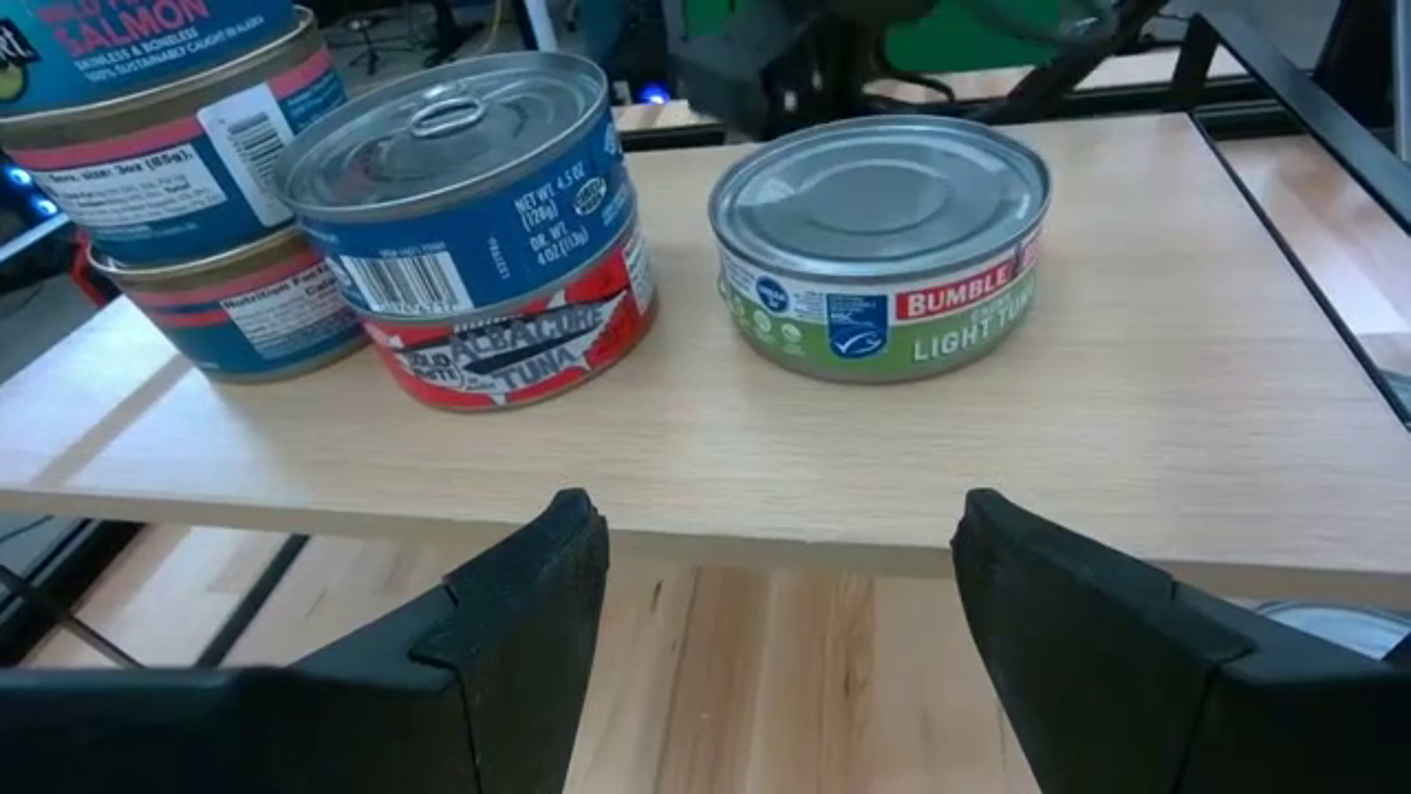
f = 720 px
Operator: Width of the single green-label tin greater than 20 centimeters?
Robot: no
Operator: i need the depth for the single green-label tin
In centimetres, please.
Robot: 16.5 centimeters
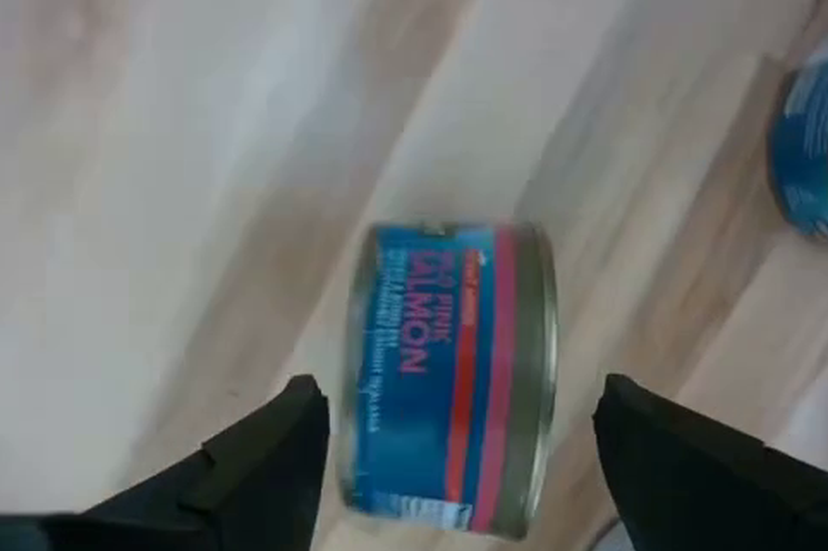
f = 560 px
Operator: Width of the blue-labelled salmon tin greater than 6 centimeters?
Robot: no
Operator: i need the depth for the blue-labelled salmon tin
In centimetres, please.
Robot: 11.6 centimeters
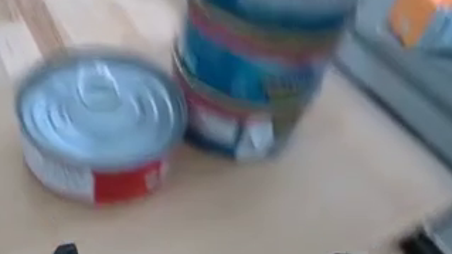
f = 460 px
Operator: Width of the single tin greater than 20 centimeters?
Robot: no
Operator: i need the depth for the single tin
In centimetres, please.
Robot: 23.1 centimeters
